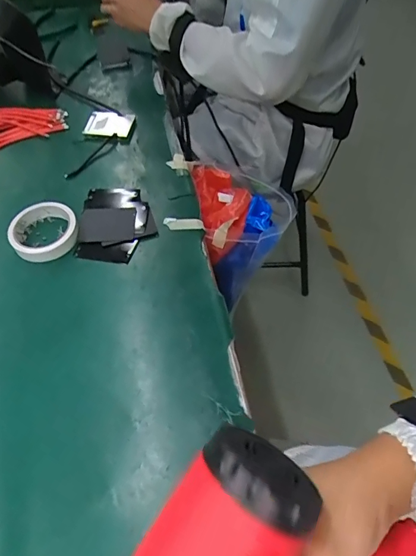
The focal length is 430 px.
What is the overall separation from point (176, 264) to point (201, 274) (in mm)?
39

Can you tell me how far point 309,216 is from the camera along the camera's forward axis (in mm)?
1326

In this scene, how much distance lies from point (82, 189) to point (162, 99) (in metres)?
0.231

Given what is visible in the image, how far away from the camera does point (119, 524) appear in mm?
414

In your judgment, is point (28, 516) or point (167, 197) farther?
point (167, 197)

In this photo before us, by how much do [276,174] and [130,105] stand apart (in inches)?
12.35

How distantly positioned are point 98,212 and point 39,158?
0.182m

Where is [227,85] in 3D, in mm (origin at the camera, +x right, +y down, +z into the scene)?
(31, -305, 676)

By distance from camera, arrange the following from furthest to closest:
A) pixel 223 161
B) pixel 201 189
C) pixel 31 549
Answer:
pixel 223 161 → pixel 201 189 → pixel 31 549

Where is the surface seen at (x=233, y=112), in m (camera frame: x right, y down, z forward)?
(0.051, -0.331, 0.854)

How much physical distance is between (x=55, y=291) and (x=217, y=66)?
42.9 cm

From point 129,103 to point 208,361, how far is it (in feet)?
1.634

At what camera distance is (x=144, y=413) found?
45.7cm

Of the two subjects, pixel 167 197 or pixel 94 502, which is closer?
pixel 94 502

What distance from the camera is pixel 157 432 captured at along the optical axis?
1.469ft

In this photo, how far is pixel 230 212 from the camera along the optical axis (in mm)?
668

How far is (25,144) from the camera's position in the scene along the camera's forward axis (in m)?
0.714

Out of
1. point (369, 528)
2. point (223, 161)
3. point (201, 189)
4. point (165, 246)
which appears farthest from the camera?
point (223, 161)

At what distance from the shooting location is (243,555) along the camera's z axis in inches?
8.16

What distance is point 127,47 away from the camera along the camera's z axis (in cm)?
80.4

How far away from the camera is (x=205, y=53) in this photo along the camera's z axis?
685mm

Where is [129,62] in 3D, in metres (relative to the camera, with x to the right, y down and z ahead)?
(-0.150, -0.410, 0.813)

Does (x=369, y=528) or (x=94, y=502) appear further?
(x=94, y=502)
